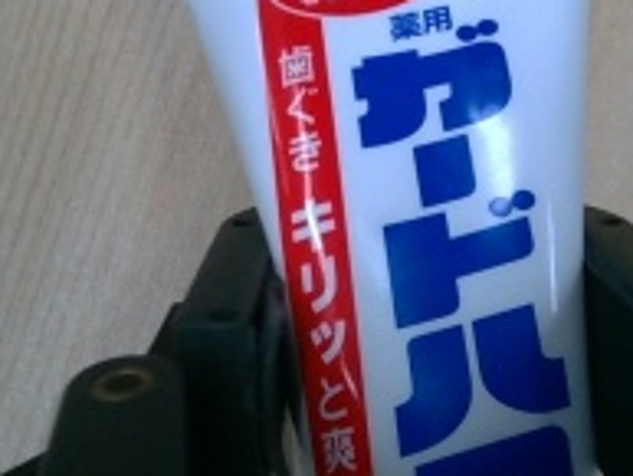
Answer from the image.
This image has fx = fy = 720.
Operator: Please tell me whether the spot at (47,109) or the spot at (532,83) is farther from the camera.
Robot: spot at (47,109)
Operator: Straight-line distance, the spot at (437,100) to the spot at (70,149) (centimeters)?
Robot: 6.5
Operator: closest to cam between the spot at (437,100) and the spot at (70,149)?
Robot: spot at (437,100)
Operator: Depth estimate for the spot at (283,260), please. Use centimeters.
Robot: 7.6
